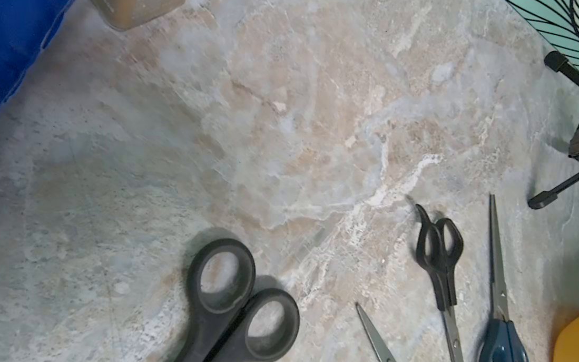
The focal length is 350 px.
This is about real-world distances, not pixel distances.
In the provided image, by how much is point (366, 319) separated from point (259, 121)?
0.421ft

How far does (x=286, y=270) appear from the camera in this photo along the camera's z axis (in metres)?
0.191

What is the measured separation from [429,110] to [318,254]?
0.156 m

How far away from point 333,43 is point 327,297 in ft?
0.504

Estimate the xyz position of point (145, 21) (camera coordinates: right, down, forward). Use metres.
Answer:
(-0.067, -0.068, 0.170)

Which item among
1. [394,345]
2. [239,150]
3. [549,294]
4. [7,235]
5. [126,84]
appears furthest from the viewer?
[549,294]

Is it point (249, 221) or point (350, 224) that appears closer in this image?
point (249, 221)

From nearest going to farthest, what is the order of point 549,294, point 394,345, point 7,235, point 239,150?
point 7,235 < point 239,150 < point 394,345 < point 549,294

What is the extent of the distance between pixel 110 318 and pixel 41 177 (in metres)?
0.059

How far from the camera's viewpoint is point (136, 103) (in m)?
0.166

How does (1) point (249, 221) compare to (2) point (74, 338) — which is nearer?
(2) point (74, 338)

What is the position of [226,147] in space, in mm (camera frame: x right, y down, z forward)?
(-33, -15, 186)

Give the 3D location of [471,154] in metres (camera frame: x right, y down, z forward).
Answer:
(0.158, -0.020, 0.310)

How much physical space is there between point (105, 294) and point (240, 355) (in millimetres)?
64

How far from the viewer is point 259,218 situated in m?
0.188

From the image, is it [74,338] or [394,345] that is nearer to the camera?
[74,338]

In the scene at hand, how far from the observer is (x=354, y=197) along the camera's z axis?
0.745 feet

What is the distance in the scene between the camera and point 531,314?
1.039 ft

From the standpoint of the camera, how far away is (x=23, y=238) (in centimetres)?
13.3

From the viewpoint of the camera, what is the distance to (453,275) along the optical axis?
0.257 m

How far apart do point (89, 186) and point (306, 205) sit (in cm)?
11.0

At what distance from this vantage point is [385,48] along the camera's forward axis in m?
0.273

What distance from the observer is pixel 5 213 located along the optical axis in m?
0.131
